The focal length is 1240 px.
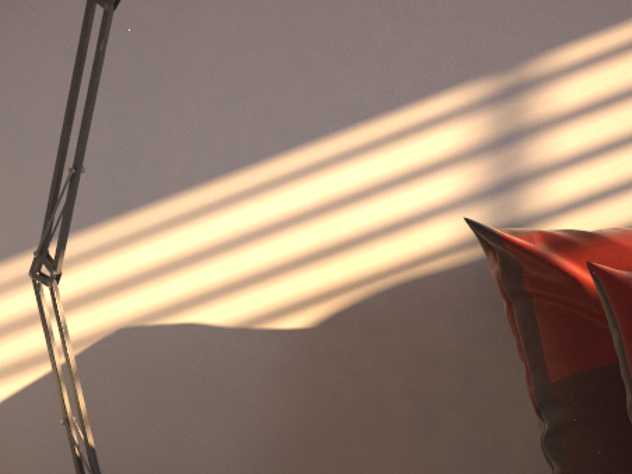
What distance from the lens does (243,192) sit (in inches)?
77.3

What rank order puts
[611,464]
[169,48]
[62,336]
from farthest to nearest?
[169,48], [62,336], [611,464]

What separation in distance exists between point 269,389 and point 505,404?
381 millimetres

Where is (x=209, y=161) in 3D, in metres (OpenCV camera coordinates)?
(-0.17, -0.12, 1.96)

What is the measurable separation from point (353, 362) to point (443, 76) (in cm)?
47

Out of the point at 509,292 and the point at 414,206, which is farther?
the point at 414,206

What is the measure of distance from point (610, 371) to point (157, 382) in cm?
74

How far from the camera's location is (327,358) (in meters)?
2.01

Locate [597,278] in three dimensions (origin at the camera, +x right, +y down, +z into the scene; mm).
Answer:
(329, 51, 1503)

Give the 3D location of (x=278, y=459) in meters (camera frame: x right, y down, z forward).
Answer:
(-0.06, 0.37, 2.03)

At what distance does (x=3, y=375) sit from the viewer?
200 cm

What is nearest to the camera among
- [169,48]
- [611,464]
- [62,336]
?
[611,464]

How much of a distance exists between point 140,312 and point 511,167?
0.62 meters

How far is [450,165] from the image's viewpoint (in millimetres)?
1964

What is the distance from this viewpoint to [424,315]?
200 cm

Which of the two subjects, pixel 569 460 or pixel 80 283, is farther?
pixel 80 283

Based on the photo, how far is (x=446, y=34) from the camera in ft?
6.34

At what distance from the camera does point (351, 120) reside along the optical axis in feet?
6.40

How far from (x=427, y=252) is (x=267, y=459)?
0.43 meters

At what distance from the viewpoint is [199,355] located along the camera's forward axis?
78.9 inches

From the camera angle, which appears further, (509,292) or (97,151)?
(97,151)

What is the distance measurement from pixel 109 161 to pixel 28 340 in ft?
1.07

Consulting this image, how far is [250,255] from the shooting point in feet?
6.50
